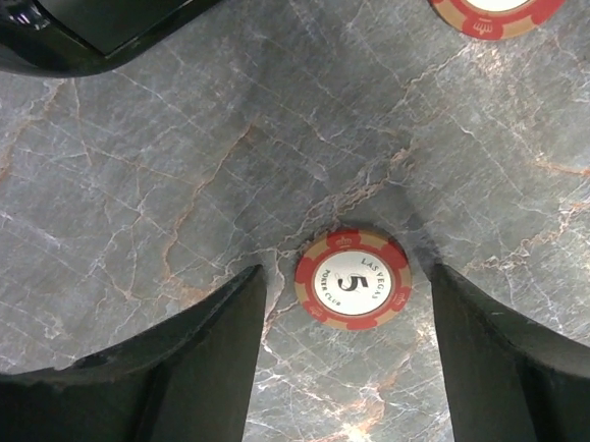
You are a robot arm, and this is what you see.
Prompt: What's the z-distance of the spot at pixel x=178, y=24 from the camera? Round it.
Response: Roughly 11 centimeters.

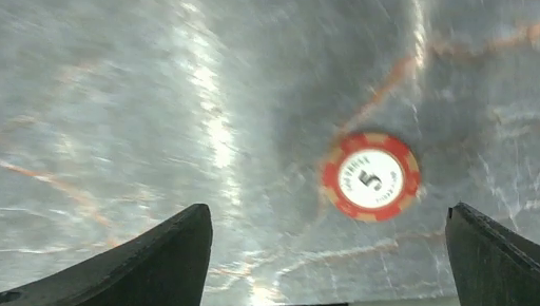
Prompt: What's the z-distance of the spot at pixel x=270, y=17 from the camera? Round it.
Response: Roughly 17 centimeters.

